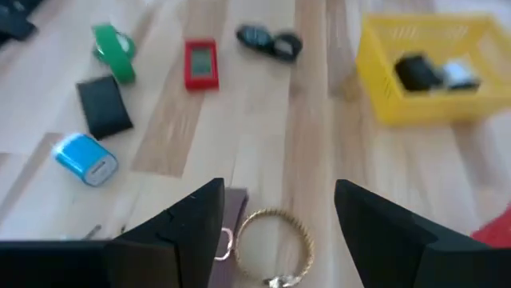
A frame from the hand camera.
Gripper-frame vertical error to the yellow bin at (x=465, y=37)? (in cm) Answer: up: 6.7
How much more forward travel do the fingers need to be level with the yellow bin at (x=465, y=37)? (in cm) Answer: 22.8
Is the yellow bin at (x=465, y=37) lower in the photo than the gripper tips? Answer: no
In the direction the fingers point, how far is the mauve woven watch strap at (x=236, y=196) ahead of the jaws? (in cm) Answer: 8.4
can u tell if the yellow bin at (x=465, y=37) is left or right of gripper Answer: right
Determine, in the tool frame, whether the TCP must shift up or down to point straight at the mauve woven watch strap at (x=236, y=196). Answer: down
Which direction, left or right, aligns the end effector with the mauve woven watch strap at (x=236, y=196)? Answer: left
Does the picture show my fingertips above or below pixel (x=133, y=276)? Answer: above
